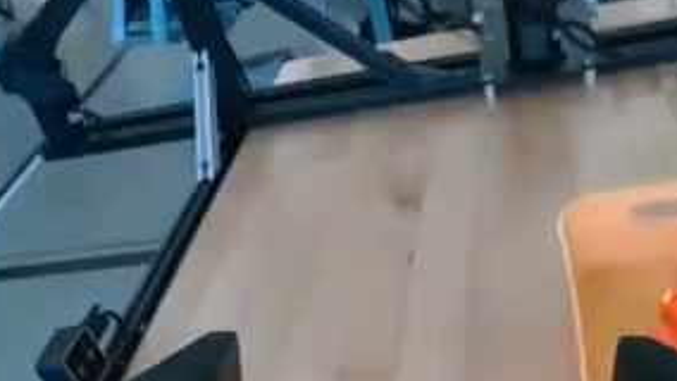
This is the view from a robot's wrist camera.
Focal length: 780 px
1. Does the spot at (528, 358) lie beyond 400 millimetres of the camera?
Yes
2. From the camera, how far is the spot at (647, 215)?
About 539 millimetres
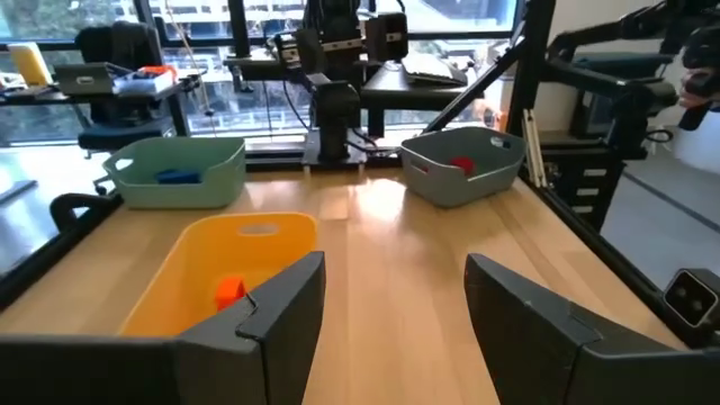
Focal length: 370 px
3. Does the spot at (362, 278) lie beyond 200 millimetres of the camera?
Yes
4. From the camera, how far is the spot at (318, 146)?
About 790 millimetres
